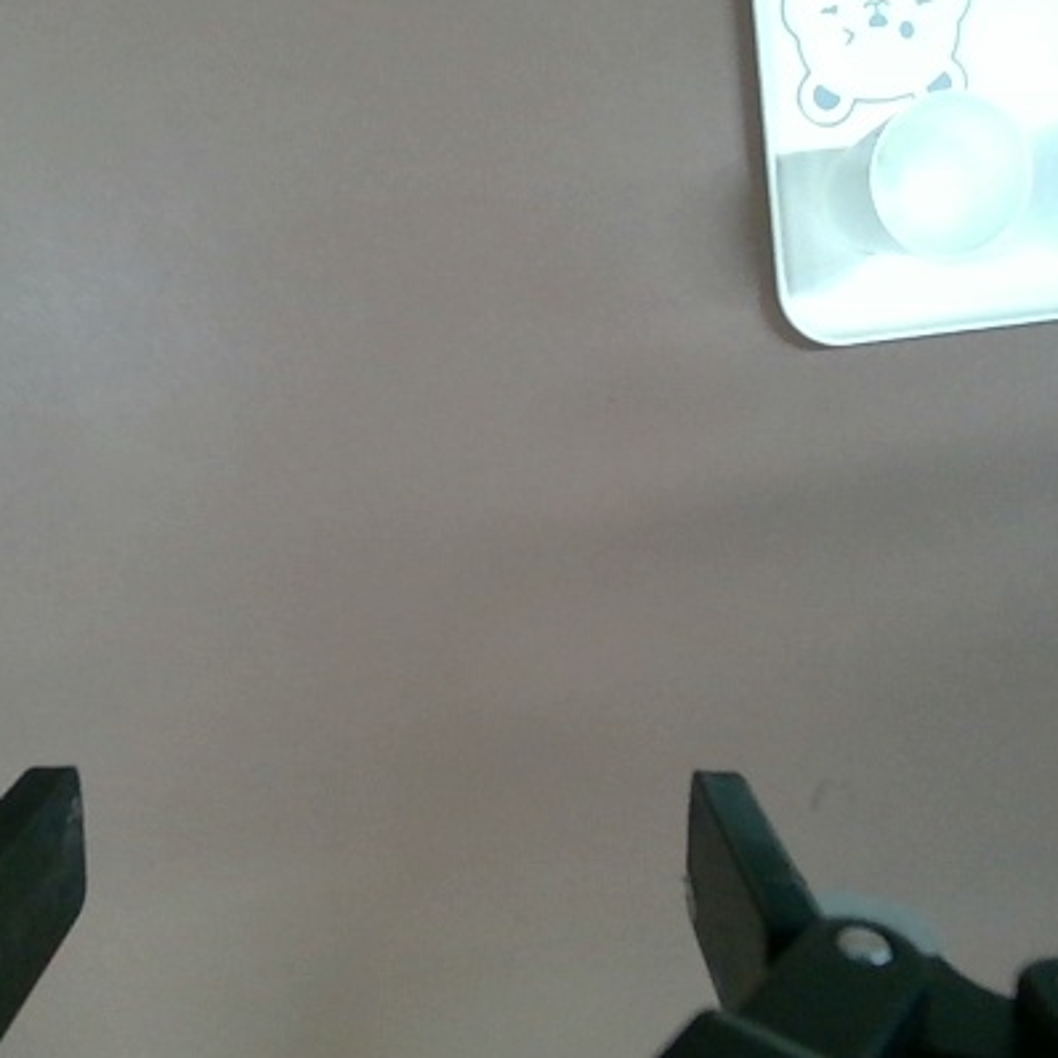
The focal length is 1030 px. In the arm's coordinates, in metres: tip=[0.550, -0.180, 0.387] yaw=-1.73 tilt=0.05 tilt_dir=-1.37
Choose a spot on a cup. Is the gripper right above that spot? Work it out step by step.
Cup: at (934, 184)
Where the gripper would land: (396, 502)
Offset right in the image ~ 0.258 m
Offset up in the image ~ 0.156 m
Image right, in the arm's axes = (cos(yaw), sin(yaw)) = (cos(-1.73), sin(-1.73)) = (-0.159, -0.987)
Image up, in the arm's axes = (-sin(yaw), cos(yaw)) = (0.987, -0.159)
Move = offset right * image right + offset up * image up = 0.258 * (-0.159, -0.987) + 0.156 * (0.987, -0.159) = (0.113, -0.279) m
Goal = tip + move = (0.550, -0.180) + (0.113, -0.279) = (0.663, -0.459) m
Length of the move = sqrt(0.113**2 + (-0.279)**2) = 0.301 m
Lined up (within 0.02 m)? 0.301 >= 0.02, so no
